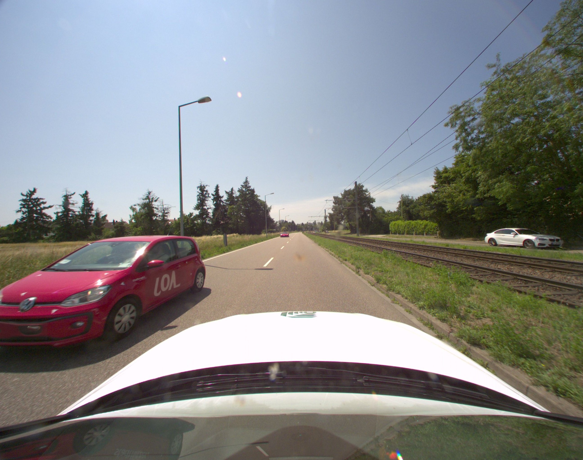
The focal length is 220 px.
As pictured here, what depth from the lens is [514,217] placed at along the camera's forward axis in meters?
20.5

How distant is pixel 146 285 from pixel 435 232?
35.5 metres

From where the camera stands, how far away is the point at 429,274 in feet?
18.2

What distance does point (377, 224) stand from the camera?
58578 millimetres

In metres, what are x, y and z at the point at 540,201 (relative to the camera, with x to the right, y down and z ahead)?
(19.22, -2.09, 17.11)

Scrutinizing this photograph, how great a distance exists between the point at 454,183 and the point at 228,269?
27.7 meters

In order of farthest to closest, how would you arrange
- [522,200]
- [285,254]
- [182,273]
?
[522,200], [285,254], [182,273]

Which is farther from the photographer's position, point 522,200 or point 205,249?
point 522,200

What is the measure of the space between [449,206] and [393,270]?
23.1 metres

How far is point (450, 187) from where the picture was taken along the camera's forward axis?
25.4m

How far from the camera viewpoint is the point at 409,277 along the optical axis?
5.60 meters

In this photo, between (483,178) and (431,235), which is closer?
(483,178)

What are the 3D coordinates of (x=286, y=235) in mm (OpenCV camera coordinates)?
(-2034, 1578, 51523)

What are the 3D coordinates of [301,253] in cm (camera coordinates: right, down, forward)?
(38, 164, 1427)

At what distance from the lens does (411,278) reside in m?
5.48

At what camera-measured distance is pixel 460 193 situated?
23.8m

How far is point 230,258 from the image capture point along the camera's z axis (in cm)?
1233

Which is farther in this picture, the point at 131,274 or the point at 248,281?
the point at 248,281

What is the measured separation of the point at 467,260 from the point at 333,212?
68.6 meters

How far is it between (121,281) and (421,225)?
38.1 metres

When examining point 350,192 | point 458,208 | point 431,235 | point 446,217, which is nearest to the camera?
point 458,208

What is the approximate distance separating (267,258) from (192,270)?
7.19 m

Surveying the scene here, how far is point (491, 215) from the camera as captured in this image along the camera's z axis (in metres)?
21.2
